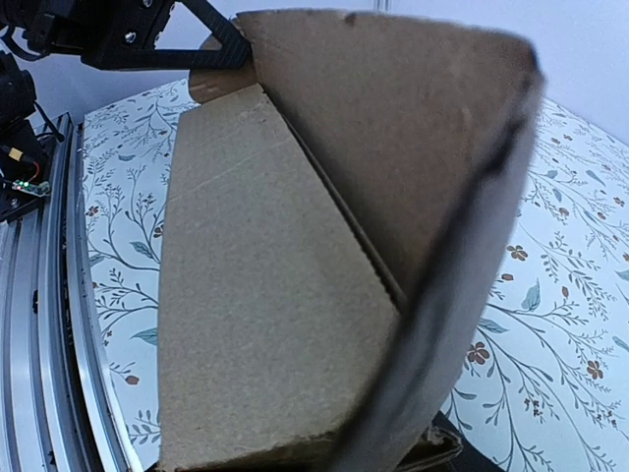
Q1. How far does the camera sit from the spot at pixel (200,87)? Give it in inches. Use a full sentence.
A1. From where the picture was taken, the spot at pixel (200,87) is about 6.4 inches away.

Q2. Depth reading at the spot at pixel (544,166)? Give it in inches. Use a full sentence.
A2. The picture puts the spot at pixel (544,166) at a depth of 12.1 inches.

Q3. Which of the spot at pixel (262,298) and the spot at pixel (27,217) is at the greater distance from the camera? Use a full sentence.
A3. Of the spot at pixel (262,298) and the spot at pixel (27,217), the one farther from the camera is the spot at pixel (27,217).

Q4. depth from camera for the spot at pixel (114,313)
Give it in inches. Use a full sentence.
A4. The spot at pixel (114,313) appears at a camera distance of 7.4 inches.

